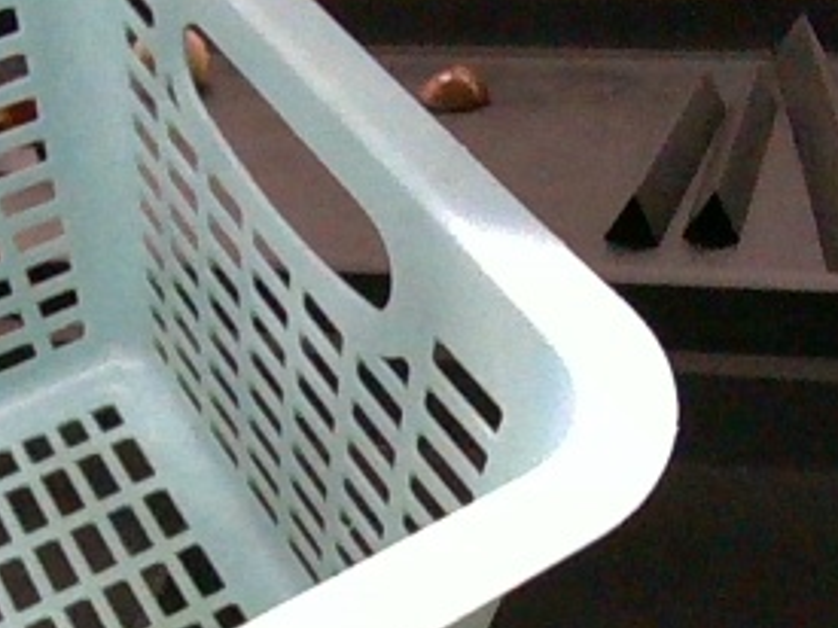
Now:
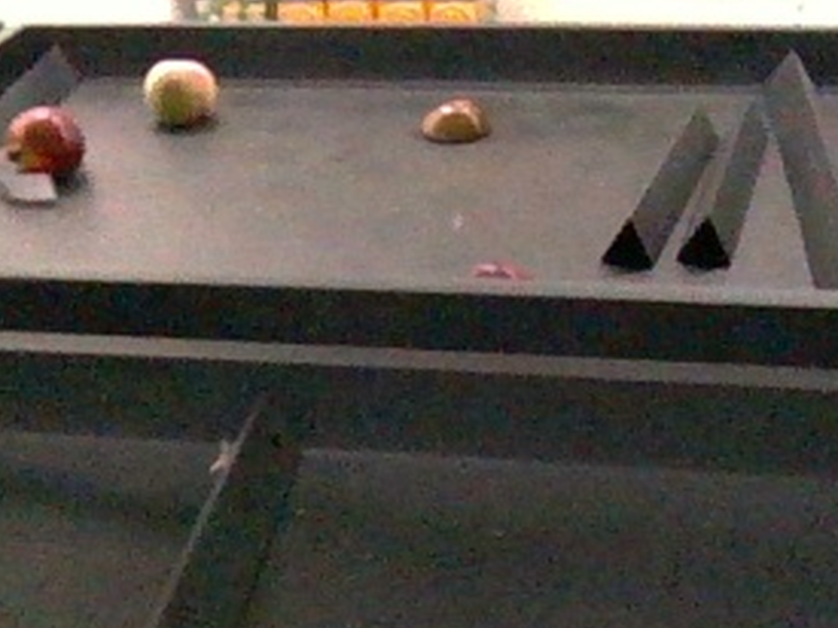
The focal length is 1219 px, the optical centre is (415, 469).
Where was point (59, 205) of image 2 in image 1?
hidden
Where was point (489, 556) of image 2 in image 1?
hidden
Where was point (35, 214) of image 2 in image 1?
hidden
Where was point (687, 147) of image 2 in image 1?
[693, 117]
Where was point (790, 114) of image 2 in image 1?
[800, 82]
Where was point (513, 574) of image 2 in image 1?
hidden
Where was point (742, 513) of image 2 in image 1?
[751, 511]
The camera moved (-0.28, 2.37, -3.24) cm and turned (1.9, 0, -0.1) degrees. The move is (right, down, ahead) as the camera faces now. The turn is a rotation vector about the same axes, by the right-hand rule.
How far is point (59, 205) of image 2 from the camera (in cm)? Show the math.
Match in image 1: hidden, so can't triangulate
Depth by eye ≈ 128.2 cm
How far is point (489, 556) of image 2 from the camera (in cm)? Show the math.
Match in image 1: hidden, so can't triangulate
Depth by eye ≈ 77.2 cm
